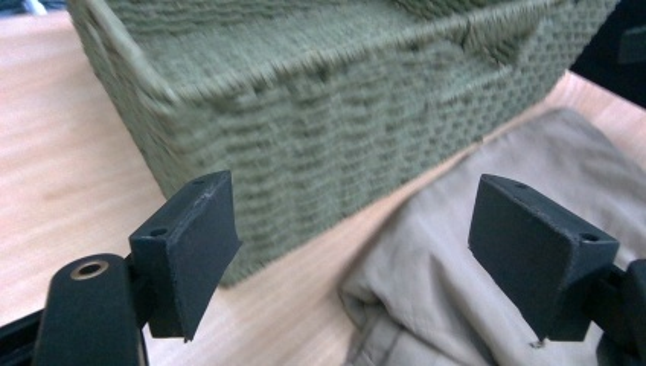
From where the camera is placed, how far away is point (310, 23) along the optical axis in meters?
0.389

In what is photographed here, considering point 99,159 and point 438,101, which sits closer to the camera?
point 438,101

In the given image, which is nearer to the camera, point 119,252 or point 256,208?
point 256,208

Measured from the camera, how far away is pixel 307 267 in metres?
0.195

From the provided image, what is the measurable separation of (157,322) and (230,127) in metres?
0.065

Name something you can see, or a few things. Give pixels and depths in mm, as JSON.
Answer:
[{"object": "garment", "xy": [436, 240], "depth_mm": 178}, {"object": "basket wall", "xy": [335, 130], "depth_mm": 152}]

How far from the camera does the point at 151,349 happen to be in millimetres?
157

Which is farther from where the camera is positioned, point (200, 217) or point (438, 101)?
point (438, 101)

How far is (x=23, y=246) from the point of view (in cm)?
18.1

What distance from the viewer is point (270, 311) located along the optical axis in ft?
0.579

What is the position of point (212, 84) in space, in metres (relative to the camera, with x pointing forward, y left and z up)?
(0.101, 0.034, 0.030)

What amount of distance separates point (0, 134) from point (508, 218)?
0.310 meters

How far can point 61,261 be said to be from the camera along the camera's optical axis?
17.8 cm

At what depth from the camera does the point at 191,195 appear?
80mm

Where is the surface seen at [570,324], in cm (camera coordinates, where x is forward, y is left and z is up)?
(7.0, -5.3, -3.0)

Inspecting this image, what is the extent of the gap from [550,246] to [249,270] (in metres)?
0.147

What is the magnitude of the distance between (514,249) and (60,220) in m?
0.231

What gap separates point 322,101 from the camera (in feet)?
0.438
